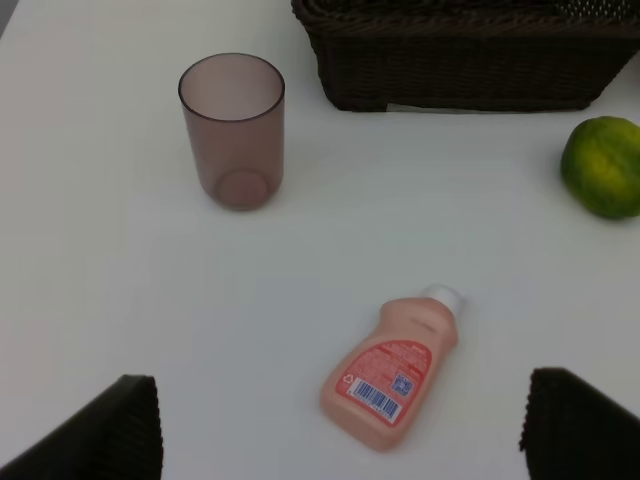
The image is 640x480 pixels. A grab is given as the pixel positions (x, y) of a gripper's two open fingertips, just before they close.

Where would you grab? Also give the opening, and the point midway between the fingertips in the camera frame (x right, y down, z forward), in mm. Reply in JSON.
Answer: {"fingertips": [[353, 331], [449, 392]], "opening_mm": 71, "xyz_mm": [49, 75, 391]}

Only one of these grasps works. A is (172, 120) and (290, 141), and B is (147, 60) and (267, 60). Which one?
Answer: A

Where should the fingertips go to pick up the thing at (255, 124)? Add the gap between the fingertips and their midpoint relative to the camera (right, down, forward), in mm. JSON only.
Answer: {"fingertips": [[169, 122], [300, 114]], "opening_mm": 90, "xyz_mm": [-62, -87, 421]}

